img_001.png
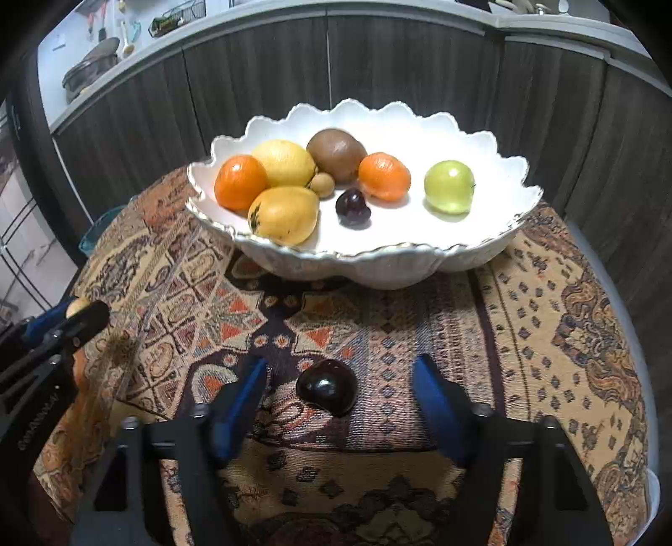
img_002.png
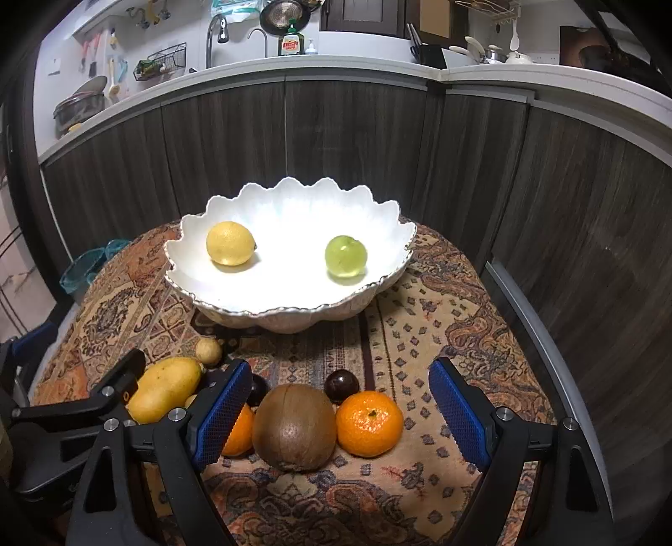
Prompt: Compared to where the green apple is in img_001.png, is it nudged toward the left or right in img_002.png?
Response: left

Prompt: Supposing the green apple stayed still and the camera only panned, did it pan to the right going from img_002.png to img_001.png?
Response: no

